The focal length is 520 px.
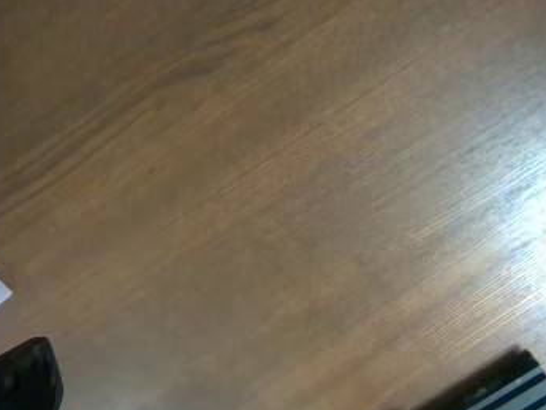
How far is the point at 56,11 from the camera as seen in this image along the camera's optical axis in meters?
0.350

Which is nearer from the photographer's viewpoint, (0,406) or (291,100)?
(0,406)

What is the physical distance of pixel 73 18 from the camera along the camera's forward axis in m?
0.351

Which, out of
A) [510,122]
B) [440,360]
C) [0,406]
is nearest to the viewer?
[0,406]

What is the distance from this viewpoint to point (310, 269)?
39.2 cm

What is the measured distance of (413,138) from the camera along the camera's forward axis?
0.364m

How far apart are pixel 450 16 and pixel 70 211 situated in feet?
1.001

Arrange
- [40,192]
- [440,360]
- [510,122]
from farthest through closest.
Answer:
[440,360] > [40,192] > [510,122]

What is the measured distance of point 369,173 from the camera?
0.372 m

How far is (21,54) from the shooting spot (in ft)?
1.175

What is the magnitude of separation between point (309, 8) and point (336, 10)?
0.018 m

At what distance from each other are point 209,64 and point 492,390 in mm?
326

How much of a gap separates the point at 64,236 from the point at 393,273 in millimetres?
248

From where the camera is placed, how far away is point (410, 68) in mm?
351

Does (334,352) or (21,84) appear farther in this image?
(334,352)

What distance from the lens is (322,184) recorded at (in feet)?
1.230

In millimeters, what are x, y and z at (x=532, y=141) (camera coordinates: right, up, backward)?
(190, 46, -361)

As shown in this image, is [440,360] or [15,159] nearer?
[15,159]

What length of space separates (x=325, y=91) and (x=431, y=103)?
0.076 meters

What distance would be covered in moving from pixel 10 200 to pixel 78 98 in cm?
9.2

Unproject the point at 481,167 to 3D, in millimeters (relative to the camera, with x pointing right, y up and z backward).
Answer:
(154, 28, -367)

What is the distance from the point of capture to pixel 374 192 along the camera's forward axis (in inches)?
14.76

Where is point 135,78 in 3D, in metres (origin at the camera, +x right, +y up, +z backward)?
(-0.095, 0.088, -0.360)
